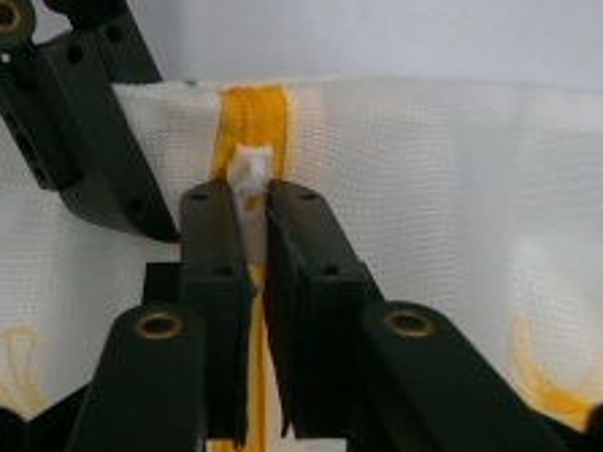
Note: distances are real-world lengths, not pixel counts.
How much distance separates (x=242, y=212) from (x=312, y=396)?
3.2cm

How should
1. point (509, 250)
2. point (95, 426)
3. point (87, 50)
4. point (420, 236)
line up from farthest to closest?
point (509, 250), point (420, 236), point (87, 50), point (95, 426)

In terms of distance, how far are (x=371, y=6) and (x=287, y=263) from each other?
0.454ft

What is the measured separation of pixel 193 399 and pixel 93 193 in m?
0.059

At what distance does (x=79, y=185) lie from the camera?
0.101 m

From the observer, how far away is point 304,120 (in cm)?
10.2

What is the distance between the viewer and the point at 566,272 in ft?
0.571

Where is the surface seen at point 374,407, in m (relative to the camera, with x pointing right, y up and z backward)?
(0.008, -0.020, -0.068)

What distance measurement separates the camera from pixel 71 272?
12.8 cm

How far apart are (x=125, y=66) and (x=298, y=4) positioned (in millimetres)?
92

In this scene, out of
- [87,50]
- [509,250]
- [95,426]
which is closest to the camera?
[95,426]

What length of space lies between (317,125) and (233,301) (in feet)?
0.148

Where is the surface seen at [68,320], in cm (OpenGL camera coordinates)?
(-5.1, -2.1, -12.3)

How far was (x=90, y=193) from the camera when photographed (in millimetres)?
100

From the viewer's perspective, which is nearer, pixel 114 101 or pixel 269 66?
pixel 114 101

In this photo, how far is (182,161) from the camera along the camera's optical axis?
0.096m

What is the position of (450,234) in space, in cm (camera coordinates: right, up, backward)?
(3.0, -0.1, -13.0)

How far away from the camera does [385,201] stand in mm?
117

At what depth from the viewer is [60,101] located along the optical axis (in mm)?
88

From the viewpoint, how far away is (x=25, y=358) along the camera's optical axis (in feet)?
0.407

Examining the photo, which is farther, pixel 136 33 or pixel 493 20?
pixel 493 20

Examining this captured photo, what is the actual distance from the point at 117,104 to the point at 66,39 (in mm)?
13

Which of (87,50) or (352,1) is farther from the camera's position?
(352,1)
